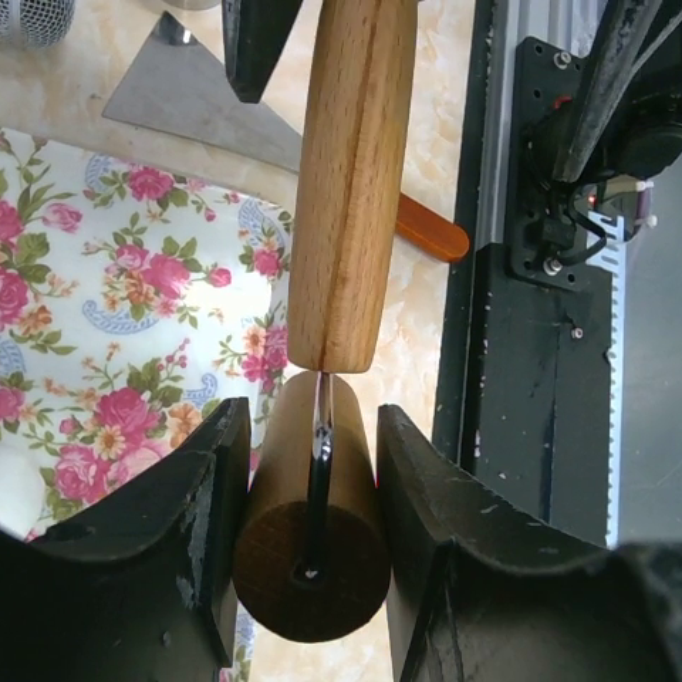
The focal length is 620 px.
Q: Scanning sideways across the image, starting from which edge, right or left, would the microphone turn up later?
[a] left
[b] right
A: b
Q: After rotating this photo by 360 degrees, is the microphone to the left or right of the wooden handle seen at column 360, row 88?
[a] right
[b] left
A: b
Q: Were the two exactly the same model, which would appear tinier in this gripper's view, the wooden roller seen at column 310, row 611 or the microphone?
[a] the wooden roller
[b] the microphone
A: b
Q: If the wooden roller were moved to exactly where the microphone is, would it look bigger in the photo?
[a] no
[b] yes
A: a
Q: After rotating the image 180 degrees, would the microphone be shown lower than the wooden roller?
[a] yes
[b] no
A: a
